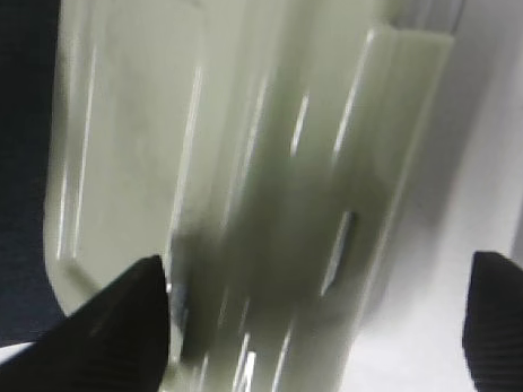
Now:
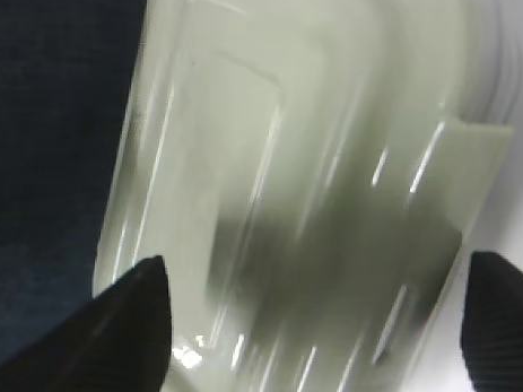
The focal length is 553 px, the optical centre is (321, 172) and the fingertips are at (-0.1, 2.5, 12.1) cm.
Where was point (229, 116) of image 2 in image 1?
[156, 50]
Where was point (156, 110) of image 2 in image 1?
[82, 51]
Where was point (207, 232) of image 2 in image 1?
[145, 178]
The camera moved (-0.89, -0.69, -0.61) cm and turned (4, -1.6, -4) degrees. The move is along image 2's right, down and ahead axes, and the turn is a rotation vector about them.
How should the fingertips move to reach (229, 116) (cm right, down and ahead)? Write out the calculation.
In image 1: (156, 50)
Lens distortion: small
Without the rotation = (156, 50) rotated by (-4, 1.6, 4) degrees = (182, 80)
Parallax in x = 182 − 229 = -47 px
Pixels from centre = 182 − 321 = -139 px
Depth = (focal length × move right − pixels from centre × move ahead) / parallax = (553 × (-0.89) − (-139) × (-0.61)) / (-47) = (-492.17 − 84.79) / (-47) = -576.96 / (-47) = 12.3 cm
Right of the camera = (x − centre x) × depth / focal length = (229 − 321) × 12.3 / 553 = -2.0 cm
Down from the camera = (y − centre y) × depth / focal length = (116 − 172) × 12.3 / 553 = -1.2 cm
Offset = (right, down, depth) − fingertips = (-2.0, -1.2, 12.3) − (-0.1, 2.5, 12.1) = (-1.9, -3.7, 0.2) cm
Would the fingertips close on that exact spot? no
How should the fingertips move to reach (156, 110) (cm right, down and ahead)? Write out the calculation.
In image 1: (82, 51)
Lens distortion: small
Without the rotation = (82, 51) rotated by (-4, 1.6, 4) degrees = (111, 77)
Parallax in x = 111 − 156 = -45 px
Pixels from centre = 111 − 321 = -210 px
Depth = (focal length × move right − pixels from centre × move ahead) / parallax = (553 × (-0.89) − (-210) × (-0.61)) / (-45) = (-492.17 − 128.1) / (-45) = -620.27 / (-45) = 13.8 cm
Right of the camera = (x − centre x) × depth / focal length = (156 − 321) × 13.8 / 553 = -4.1 cm
Down from the camera = (y − centre y) × depth / focal length = (110 − 172) × 13.8 / 553 = -1.5 cm
Offset = (right, down, depth) − fingertips = (-4.1, -1.5, 13.8) − (-0.1, 2.5, 12.1) = (-4.0, -4.0, 1.7) cm
Would the fingertips close on that exact spot? no
